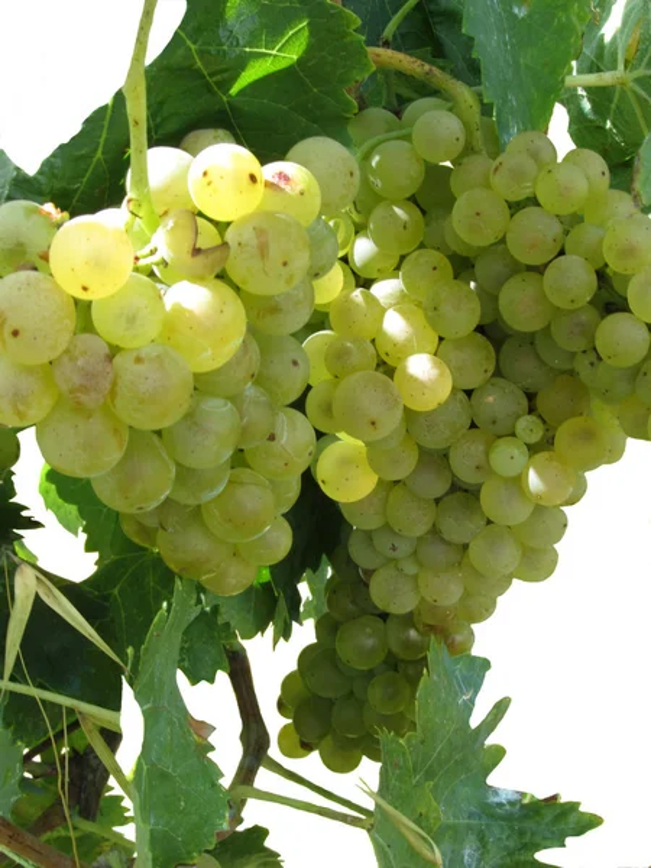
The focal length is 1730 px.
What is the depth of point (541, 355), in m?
0.400
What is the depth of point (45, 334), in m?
0.320
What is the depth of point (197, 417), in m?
0.341
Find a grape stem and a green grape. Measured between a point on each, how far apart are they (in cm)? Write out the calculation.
Grape stem: at (301, 806), depth ≈ 39.5 cm
Green grape: at (81, 439), depth ≈ 33.0 cm
Difference across the image ≈ 9.3 cm
Depth difference = 39.5 - 33.0 = 6.5 cm
Distance = √(difference across the image² + depth difference²) = √(9.3² + 6.5²) = 11.3 cm
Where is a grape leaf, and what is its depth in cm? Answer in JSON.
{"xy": [460, 781], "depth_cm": 39.9}
